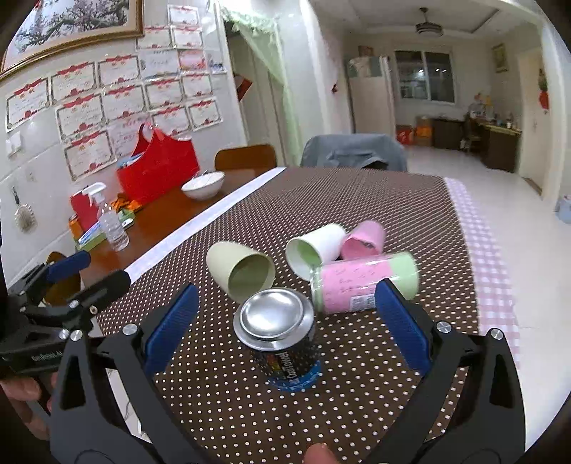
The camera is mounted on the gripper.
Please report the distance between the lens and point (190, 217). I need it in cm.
Around 62.0 cm.
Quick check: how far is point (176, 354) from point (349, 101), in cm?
roughly 393.5 cm
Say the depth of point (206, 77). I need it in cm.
It's about 123.7 cm away.
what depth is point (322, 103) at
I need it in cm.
About 214.4 cm.
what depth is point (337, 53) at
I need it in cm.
That's 264.3 cm.
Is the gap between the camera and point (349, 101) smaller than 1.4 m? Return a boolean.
false
